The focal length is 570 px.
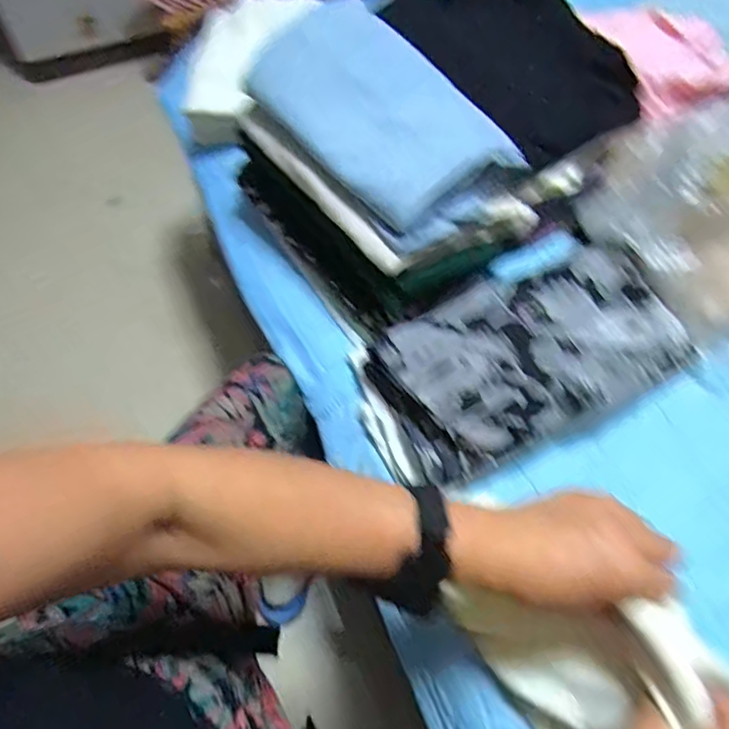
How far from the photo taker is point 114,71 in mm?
1672

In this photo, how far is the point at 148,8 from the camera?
1522mm

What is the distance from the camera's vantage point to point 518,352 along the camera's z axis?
1.835 feet

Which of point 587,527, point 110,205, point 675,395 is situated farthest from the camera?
point 110,205

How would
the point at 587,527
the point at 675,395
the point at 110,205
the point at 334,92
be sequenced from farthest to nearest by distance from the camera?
1. the point at 110,205
2. the point at 675,395
3. the point at 334,92
4. the point at 587,527

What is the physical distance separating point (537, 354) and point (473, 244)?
135mm

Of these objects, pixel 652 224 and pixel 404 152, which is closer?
pixel 404 152

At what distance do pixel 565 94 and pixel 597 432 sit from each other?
1.475 ft

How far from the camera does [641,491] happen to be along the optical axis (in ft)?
1.945

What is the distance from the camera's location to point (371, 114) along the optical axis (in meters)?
0.559

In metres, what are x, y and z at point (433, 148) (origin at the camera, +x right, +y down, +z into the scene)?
(0.066, -0.209, 0.552)

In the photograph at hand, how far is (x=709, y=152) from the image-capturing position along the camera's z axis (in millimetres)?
561

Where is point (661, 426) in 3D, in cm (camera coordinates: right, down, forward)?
(31.2, 6.5, 61.7)

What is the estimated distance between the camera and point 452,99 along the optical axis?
0.561 m

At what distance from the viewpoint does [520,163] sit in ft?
1.857

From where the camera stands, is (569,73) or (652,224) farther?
(569,73)

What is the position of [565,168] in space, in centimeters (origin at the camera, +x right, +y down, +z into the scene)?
(22.5, -22.1, 64.8)

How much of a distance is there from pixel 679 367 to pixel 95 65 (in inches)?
67.57

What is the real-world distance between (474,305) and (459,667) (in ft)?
1.139

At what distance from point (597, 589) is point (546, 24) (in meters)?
0.643

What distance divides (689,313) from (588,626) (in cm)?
35.2

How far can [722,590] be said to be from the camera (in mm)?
550

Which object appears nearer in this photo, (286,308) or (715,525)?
(715,525)
